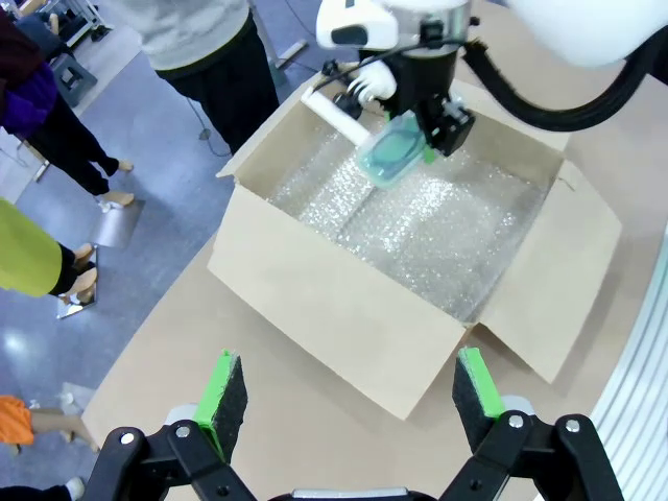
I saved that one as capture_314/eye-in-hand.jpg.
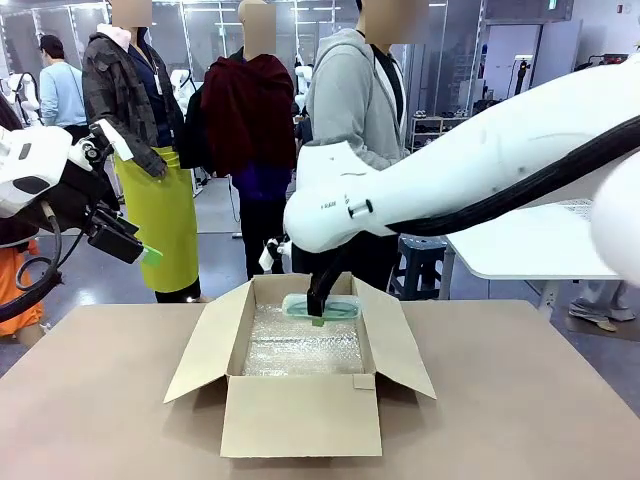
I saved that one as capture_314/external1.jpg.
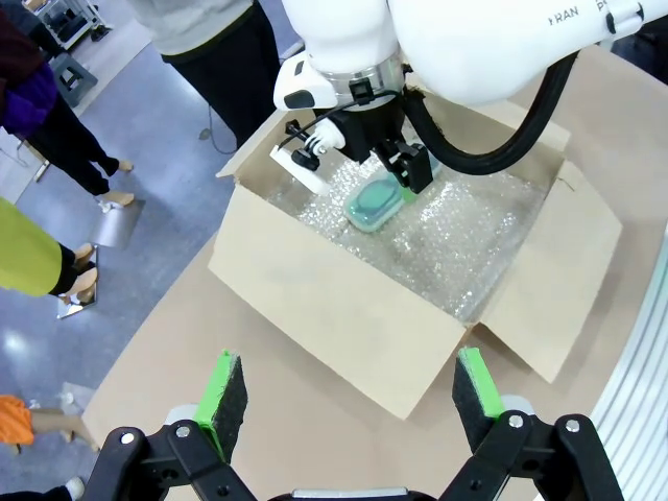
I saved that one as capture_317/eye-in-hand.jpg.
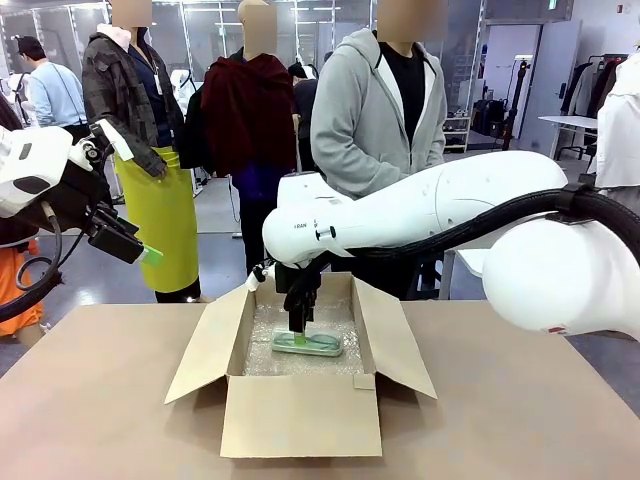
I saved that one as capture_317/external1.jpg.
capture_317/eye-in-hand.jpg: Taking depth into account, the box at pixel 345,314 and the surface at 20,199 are 10.3 feet apart.
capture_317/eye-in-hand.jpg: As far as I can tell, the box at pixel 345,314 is 1.4 feet from the camera.
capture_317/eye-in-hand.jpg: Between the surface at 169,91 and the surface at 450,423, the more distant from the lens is the surface at 169,91.
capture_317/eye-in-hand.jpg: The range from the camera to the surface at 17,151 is 7.1 feet.
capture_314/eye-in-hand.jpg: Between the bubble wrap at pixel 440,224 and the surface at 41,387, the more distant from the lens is the surface at 41,387.
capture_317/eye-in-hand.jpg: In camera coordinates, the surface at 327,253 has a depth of 1.4 feet.
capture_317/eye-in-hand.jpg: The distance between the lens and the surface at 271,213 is 1.5 feet.
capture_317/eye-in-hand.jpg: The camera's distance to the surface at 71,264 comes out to 4.9 feet.
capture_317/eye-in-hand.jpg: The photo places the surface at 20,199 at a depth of 7.3 feet.
